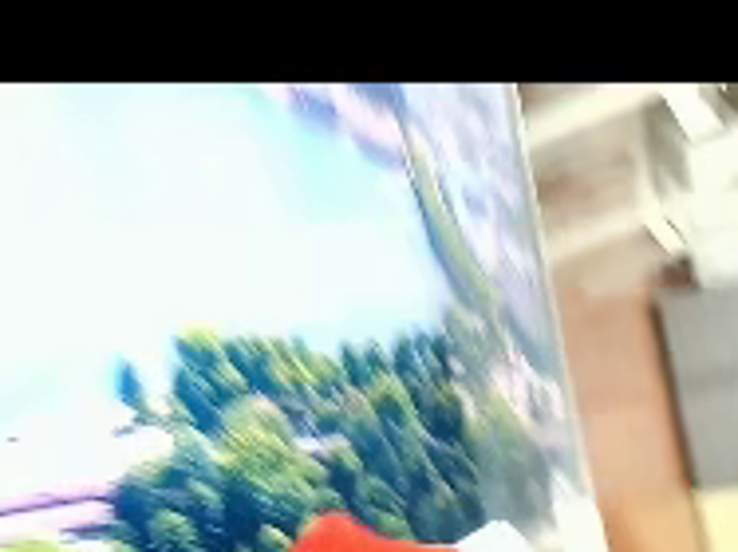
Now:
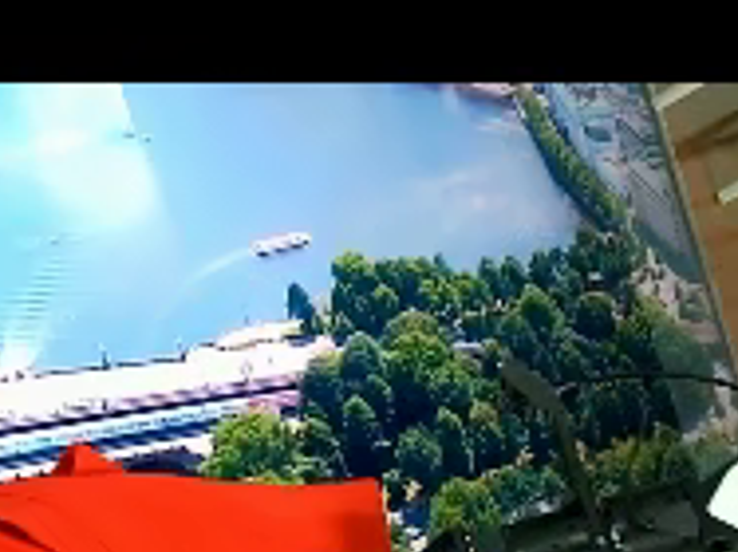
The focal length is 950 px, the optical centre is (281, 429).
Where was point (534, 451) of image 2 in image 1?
out of view
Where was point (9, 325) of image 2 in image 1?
out of view
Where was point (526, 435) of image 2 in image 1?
hidden
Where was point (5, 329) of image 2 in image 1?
out of view
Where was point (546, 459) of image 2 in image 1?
out of view
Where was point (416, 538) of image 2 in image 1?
out of view
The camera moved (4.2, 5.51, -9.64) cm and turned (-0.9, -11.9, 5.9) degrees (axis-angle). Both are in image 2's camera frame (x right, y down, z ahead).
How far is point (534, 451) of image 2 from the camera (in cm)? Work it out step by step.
Same point in image 1: out of view, so can't triangulate
Depth by eye ~ 80.1 cm
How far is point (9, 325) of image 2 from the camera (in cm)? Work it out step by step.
Same point in image 1: out of view, so can't triangulate
Depth by eye ~ 52.4 cm
